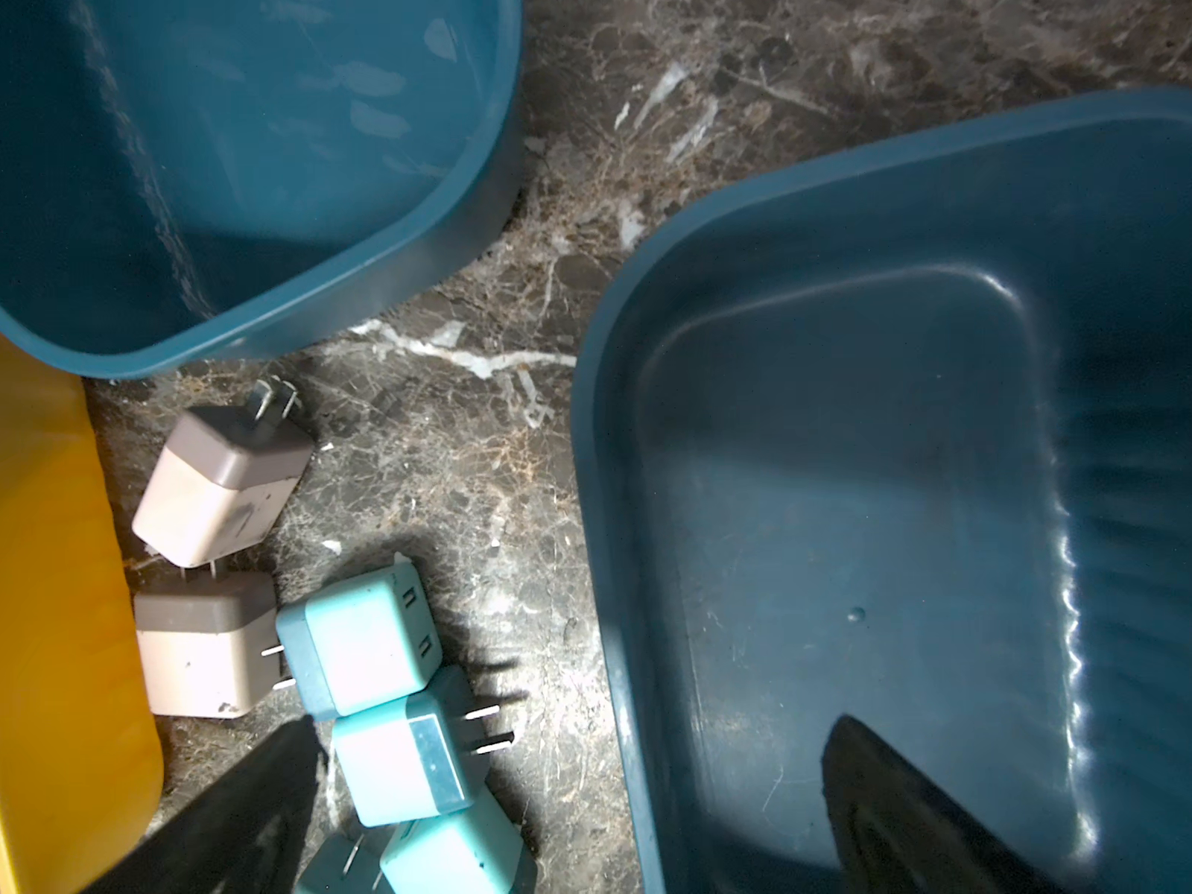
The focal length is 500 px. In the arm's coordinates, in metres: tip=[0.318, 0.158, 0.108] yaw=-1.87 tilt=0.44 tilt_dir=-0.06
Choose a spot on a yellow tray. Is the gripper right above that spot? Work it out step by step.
Yellow tray: pixel (5, 734)
Going straight down, the gripper lands at: (593, 588)
Gap right in the picture ≈ -0.178 m
Gap up in the picture ≈ -0.033 m
Picture right, in the arm's axes = (cos(yaw), sin(yaw)) = (cos(-1.87), sin(-1.87)) = (-0.295, -0.956)
Picture up, in the arm's axes = (-sin(yaw), cos(yaw)) = (0.956, -0.295)
Move = gap right * picture right + gap up * picture up = -0.178 * (-0.295, -0.956) + (-0.033) * (0.956, -0.295) = (0.021, 0.180) m
New position = tip + move = (0.318, 0.158) + (0.021, 0.180) = (0.339, 0.338) m
Length of the move = sqrt(0.021^2 + 0.180^2) = 0.181 m
Lined up (within 0.02 m)? 0.181 >= 0.02, so no
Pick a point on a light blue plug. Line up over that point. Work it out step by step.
Light blue plug: pixel (462, 851)
Going straight down, the gripper lands at: (593, 588)
Gap right in the picture ≈ -0.044 m
Gap up in the picture ≈ -0.084 m
Picture right, in the arm's axes = (cos(yaw), sin(yaw)) = (cos(-1.87), sin(-1.87)) = (-0.295, -0.956)
Picture up, in the arm's axes = (-sin(yaw), cos(yaw)) = (0.956, -0.295)
Move = gap right * picture right + gap up * picture up = -0.044 * (-0.295, -0.956) + (-0.084) * (0.956, -0.295) = (-0.067, 0.067) m
New position = tip + move = (0.318, 0.158) + (-0.067, 0.067) = (0.251, 0.225) m
Length of the move = sqrt((-0.067)^2 + 0.067^2) = 0.095 m
Already lined up (within 0.02 m)? 0.095 >= 0.02, so no
